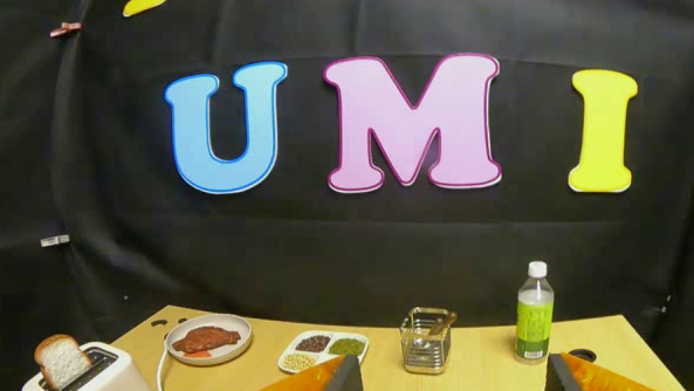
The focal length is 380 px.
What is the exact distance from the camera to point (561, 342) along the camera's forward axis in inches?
23.32

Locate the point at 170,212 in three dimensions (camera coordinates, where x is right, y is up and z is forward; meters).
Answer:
(-0.482, -0.046, 0.955)

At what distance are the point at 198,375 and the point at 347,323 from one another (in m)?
0.390

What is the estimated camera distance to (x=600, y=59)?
26.48 inches

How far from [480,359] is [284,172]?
0.599 metres

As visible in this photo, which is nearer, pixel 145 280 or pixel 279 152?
pixel 279 152

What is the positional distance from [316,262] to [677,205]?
90.1 cm

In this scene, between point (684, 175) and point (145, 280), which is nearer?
point (684, 175)

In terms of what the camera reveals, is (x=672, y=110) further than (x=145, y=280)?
No

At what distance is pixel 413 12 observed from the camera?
29.45 inches

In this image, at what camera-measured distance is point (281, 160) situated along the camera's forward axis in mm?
856

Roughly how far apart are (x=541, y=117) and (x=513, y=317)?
0.531m

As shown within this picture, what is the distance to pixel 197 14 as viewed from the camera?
866 millimetres

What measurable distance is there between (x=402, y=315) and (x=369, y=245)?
206mm

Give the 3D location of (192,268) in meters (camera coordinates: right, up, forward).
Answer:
(-0.429, -0.213, 0.966)

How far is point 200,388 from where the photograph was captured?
23.64 inches

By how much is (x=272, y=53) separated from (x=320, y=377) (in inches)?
33.45

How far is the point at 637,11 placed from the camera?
632 mm

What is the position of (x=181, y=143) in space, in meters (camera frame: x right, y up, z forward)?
(-0.430, 0.148, 0.912)

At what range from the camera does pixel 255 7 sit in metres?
0.828

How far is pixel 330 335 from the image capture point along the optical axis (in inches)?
29.75
